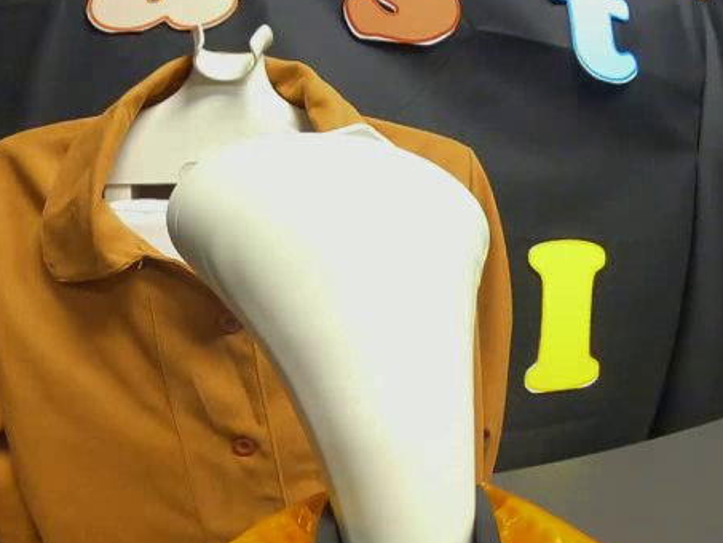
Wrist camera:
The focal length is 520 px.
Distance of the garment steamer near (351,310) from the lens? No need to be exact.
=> 11 cm.
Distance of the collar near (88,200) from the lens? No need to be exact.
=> 28 cm.
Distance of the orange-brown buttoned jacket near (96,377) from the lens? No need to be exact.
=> 31 cm.
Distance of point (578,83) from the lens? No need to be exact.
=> 86 cm.
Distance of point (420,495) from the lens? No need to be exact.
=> 11 cm.
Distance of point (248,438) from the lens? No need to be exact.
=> 33 cm.
